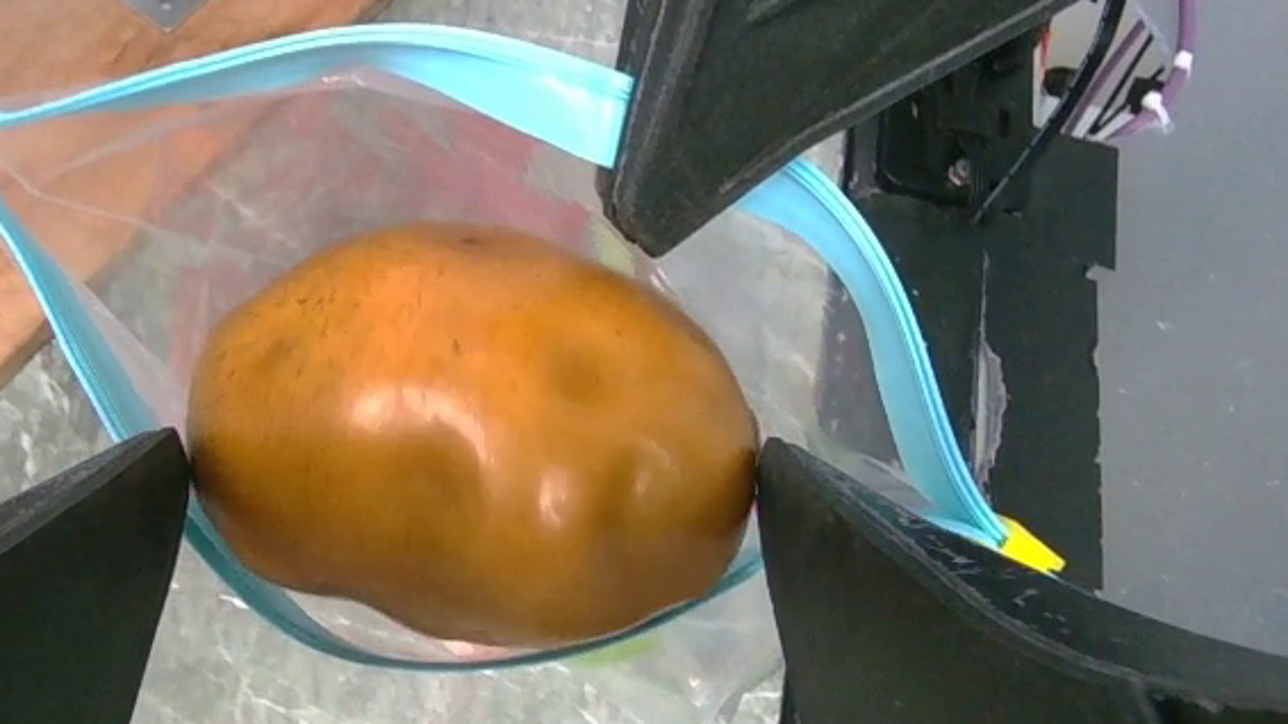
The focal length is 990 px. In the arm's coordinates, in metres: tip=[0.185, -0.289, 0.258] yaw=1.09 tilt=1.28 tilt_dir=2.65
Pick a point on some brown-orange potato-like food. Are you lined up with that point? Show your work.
Brown-orange potato-like food: at (474, 440)
Where the gripper would land if lowered straight down: (469, 460)
Gap right in the image: about 0.001 m
Gap up in the image: about -0.003 m
Image right, in the arm's axes = (cos(yaw), sin(yaw)) = (cos(1.09), sin(1.09)) = (0.462, 0.887)
Image up, in the arm's axes = (-sin(yaw), cos(yaw)) = (-0.887, 0.462)
Move = gap right * image right + gap up * image up = 0.001 * (0.462, 0.887) + (-0.003) * (-0.887, 0.462) = (0.003, 0.000) m
Target = tip + move = (0.185, -0.289) + (0.003, 0.000) = (0.188, -0.289) m
Distance to move = sqrt(0.003^2 + 0.000^2) = 0.003 m
Lined up (within 0.02 m)? 0.003 < 0.02, so yes
